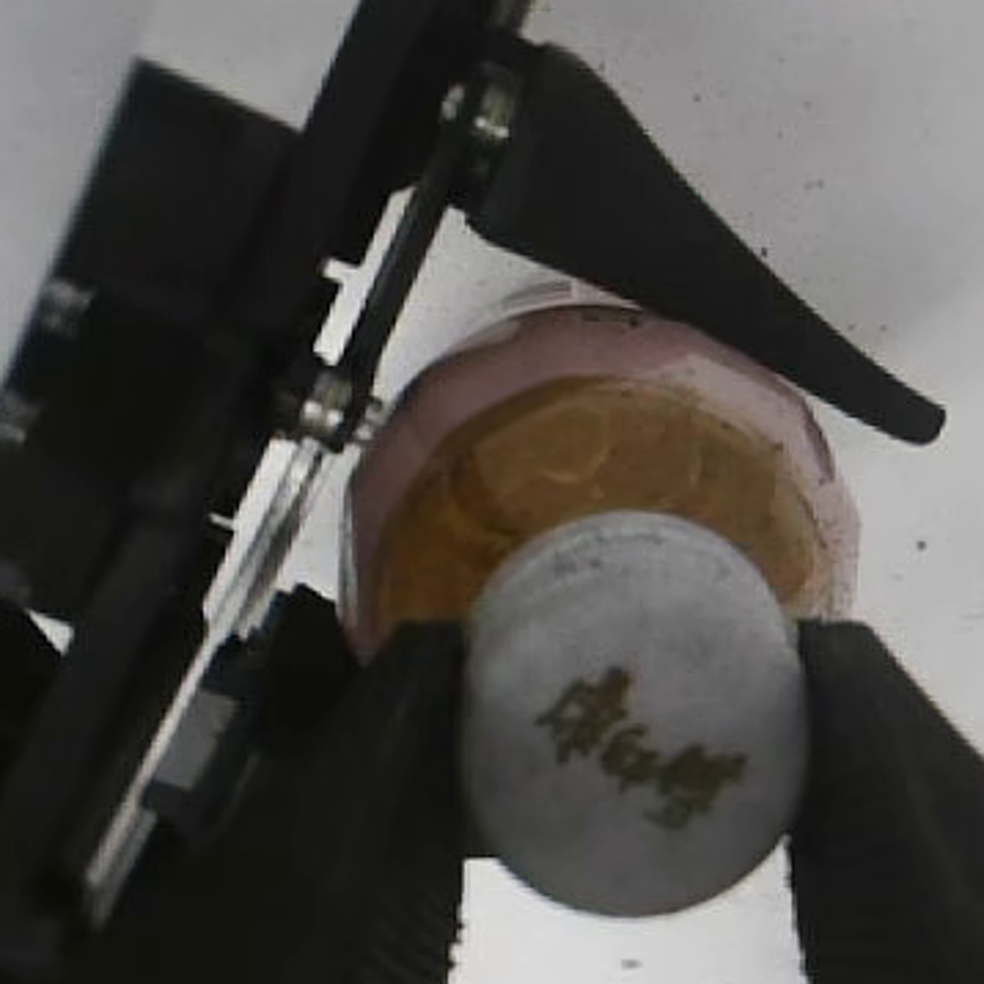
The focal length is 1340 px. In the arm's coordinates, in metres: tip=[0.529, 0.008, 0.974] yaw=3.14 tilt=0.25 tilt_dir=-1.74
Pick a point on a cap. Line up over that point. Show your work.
Cap: at (636, 748)
Spot straight below the gripper: (637, 730)
Offset right in the image ≈ -0.001 m
Offset up in the image ≈ 0.004 m
Image right, in the arm's axes = (cos(yaw), sin(yaw)) = (cos(3.14), sin(3.14)) = (-1.000, 0.002)
Image up, in the arm's axes = (-sin(yaw), cos(yaw)) = (-0.002, -1.000)
Move = offset right * image right + offset up * image up = -0.001 * (-1.000, 0.002) + 0.004 * (-0.002, -1.000) = (0.001, -0.004) m
Target = tip + move = (0.529, 0.008) + (0.001, -0.004) = (0.530, 0.004) m
Length of the move = sqrt(0.001^2 + (-0.004)^2) = 0.004 m
Lined up to begin with (within 0.02 m)? 0.004 < 0.02, so yes
